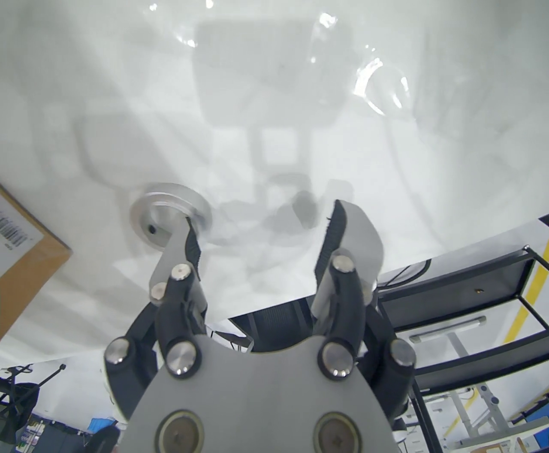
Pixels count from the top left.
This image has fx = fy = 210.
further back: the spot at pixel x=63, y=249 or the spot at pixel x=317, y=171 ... the spot at pixel x=63, y=249
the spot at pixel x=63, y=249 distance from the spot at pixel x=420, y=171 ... 26.1 cm
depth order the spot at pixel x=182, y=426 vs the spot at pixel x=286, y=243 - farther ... the spot at pixel x=286, y=243
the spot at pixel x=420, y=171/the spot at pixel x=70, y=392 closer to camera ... the spot at pixel x=420, y=171
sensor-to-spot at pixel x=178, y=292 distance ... 7.8 cm
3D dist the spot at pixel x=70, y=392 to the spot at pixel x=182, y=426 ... 400.9 cm
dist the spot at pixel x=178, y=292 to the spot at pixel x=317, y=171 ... 9.3 cm
